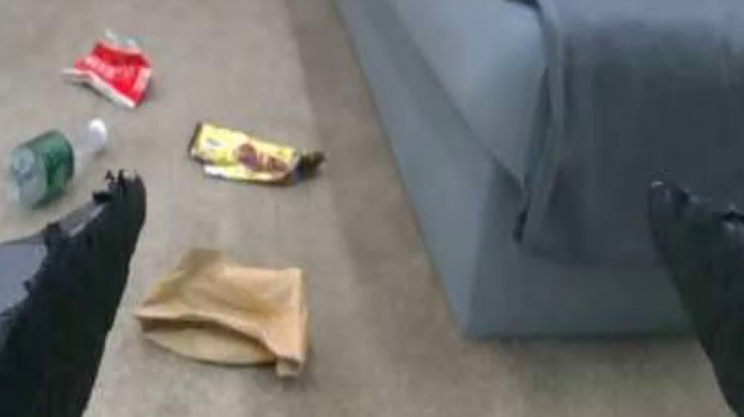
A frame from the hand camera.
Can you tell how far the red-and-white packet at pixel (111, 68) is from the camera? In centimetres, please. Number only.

109.8

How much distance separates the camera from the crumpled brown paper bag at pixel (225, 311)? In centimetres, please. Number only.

64.8

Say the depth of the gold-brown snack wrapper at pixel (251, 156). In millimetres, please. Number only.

931

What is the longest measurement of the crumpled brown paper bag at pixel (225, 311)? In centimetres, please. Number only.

17.7

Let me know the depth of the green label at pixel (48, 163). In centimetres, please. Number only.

79.3

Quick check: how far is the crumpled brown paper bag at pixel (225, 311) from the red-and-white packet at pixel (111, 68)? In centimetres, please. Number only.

60.1

